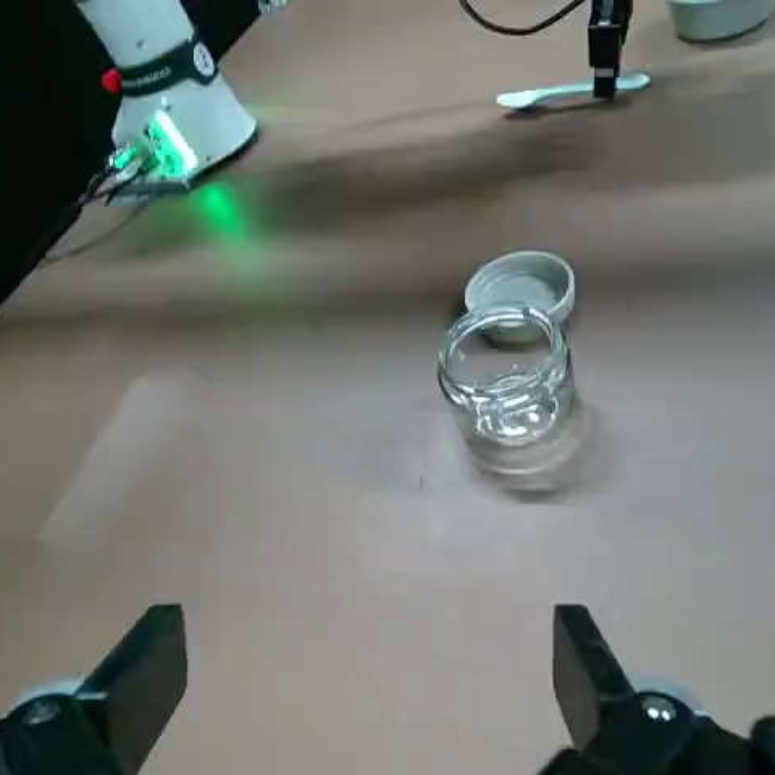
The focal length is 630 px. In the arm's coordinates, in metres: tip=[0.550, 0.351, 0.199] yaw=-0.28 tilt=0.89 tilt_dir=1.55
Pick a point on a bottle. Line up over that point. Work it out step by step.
Bottle: pixel (507, 389)
Spot straight below the gripper: (517, 767)
Offset right in the image ≈ 0.024 m
Offset up in the image ≈ 0.199 m
Image right, in the arm's axes = (cos(yaw), sin(yaw)) = (cos(-0.28), sin(-0.28)) = (0.961, -0.276)
Image up, in the arm's axes = (-sin(yaw), cos(yaw)) = (0.276, 0.961)
Move = offset right · image right + offset up · image up = 0.024 · (0.961, -0.276) + 0.199 · (0.276, 0.961) = (0.078, 0.185) m
New position = tip + move = (0.550, 0.351) + (0.078, 0.185) = (0.628, 0.536) m
Length of the move = √(0.078² + 0.185²) = 0.201 m
Lined up before the move (within 0.02 m)? 0.201 ≥ 0.02, so no
